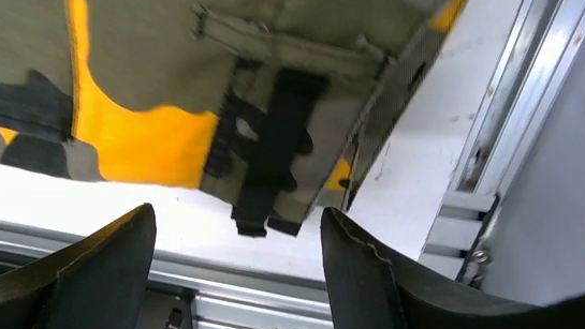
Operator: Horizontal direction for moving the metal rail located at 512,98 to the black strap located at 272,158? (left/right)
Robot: left
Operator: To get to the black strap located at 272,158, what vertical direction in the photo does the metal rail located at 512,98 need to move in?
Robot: down
